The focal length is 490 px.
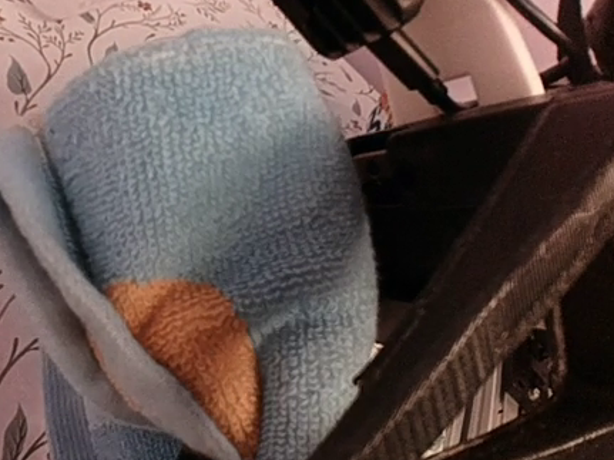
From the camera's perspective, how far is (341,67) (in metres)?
0.53

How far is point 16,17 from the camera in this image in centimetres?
25.3

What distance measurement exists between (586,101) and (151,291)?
77 mm

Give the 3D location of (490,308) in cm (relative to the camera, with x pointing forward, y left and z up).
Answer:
(5.5, -2.2, -0.9)

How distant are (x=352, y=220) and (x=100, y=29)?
0.30 m

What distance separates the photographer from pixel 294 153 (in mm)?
85

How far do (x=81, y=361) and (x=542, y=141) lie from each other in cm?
8.6

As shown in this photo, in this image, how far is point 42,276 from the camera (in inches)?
3.09

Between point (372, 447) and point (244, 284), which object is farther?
point (244, 284)

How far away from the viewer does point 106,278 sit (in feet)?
0.25

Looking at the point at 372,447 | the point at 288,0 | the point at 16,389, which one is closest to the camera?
the point at 372,447

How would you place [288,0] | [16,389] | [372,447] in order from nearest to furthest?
[372,447] < [288,0] < [16,389]

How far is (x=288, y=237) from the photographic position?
8.4 cm

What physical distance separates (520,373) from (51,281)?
1.371 feet

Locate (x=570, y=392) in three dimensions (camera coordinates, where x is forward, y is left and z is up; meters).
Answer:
(0.078, -0.049, -0.030)

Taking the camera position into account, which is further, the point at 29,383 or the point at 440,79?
the point at 29,383

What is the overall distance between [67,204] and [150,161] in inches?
0.71

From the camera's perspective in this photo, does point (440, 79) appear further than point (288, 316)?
Yes

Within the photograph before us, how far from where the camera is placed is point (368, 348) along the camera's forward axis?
3.32 inches

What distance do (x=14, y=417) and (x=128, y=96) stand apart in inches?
5.74

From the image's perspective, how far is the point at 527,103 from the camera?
9.0cm

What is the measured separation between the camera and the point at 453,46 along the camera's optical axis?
0.11 metres

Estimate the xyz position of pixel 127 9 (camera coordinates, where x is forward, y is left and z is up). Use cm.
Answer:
(33.4, 13.8, 17.3)
